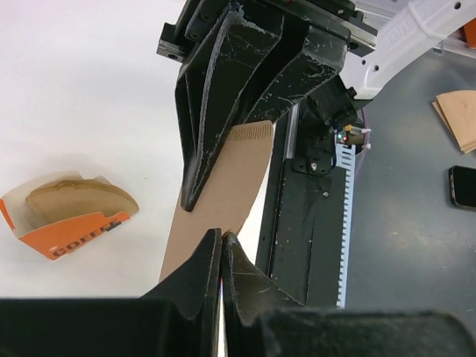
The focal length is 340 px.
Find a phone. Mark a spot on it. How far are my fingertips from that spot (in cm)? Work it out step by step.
Where the fingertips would meet: at (220, 241), depth ≈ 14.9 cm
Phone: at (472, 185), depth ≈ 64.2 cm
Forward = object depth - fingertip depth = 64.2 - 14.9 = 49.3 cm
Right of the fingertips ≈ 48.0 cm
Down from the fingertips ≈ -4.1 cm
Straight-line distance = √(forward² + right² + down²) = √(49.3² + 48.0² + (-4.1)²) = 68.9 cm
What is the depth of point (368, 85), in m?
0.462
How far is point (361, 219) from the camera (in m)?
0.598
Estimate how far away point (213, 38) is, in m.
0.152
